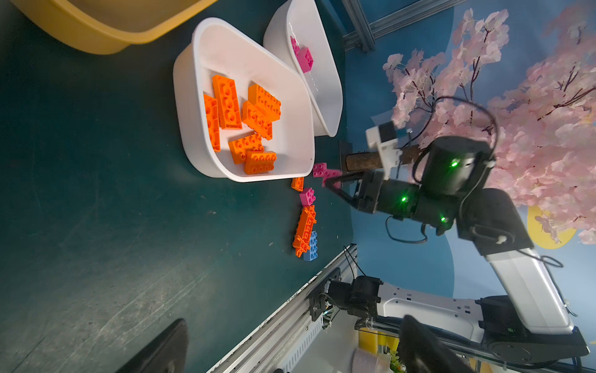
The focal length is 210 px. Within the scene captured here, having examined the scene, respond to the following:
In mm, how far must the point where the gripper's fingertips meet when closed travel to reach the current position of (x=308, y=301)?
452

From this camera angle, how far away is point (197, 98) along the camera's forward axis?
200 millimetres

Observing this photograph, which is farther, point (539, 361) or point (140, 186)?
point (539, 361)

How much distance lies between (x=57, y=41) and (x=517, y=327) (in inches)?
27.46

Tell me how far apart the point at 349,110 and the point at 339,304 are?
636 mm

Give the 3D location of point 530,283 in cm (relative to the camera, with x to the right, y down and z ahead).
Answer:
(34.0, 10.3, 29.9)

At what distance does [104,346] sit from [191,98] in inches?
9.08

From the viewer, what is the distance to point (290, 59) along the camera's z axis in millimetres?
343

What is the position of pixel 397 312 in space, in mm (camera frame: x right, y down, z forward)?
(234, 226, 475)

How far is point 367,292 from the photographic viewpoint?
19.95 inches

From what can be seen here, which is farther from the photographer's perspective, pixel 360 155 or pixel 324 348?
pixel 360 155

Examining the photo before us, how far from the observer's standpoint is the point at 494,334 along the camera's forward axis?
1.251 ft

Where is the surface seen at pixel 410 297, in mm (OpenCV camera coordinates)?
(263, 195, 474)

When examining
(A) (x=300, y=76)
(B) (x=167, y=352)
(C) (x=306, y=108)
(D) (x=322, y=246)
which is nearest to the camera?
(B) (x=167, y=352)

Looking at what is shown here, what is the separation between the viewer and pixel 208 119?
0.868ft

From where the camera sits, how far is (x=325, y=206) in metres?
0.598

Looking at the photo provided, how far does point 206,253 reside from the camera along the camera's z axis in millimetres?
277

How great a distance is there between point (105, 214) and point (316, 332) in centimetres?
51.6

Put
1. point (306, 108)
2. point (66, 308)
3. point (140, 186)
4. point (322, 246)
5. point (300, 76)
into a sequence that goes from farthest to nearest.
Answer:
point (322, 246) > point (306, 108) > point (300, 76) > point (140, 186) > point (66, 308)

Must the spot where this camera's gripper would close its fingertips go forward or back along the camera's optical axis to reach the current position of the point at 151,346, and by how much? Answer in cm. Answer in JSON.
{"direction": "back", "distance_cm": 1.7}

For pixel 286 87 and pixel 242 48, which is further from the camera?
pixel 286 87

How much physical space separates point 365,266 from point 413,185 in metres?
0.583

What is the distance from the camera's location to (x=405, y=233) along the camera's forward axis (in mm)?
755

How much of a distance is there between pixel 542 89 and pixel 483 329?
1.726 feet

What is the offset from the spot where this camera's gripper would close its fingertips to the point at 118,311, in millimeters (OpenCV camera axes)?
(-167, 42, 104)

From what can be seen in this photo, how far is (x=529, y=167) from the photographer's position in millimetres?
434

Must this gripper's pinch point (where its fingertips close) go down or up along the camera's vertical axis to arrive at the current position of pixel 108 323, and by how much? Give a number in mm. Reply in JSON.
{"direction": "down", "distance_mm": 50}
